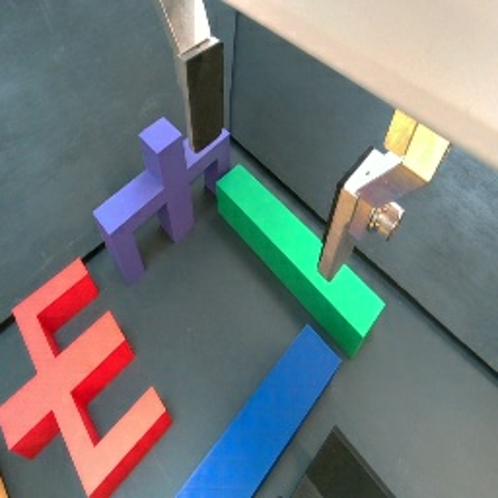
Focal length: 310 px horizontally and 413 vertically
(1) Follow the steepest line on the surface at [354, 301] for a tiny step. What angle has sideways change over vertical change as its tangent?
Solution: Approximately 89°
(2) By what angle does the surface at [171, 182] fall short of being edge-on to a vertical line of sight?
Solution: Approximately 1°
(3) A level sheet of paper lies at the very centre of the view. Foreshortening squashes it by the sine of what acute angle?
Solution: Approximately 53°
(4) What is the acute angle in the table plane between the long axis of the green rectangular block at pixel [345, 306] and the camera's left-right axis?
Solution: Approximately 46°
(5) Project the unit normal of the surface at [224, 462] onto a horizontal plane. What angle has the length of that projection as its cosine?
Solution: Approximately 88°
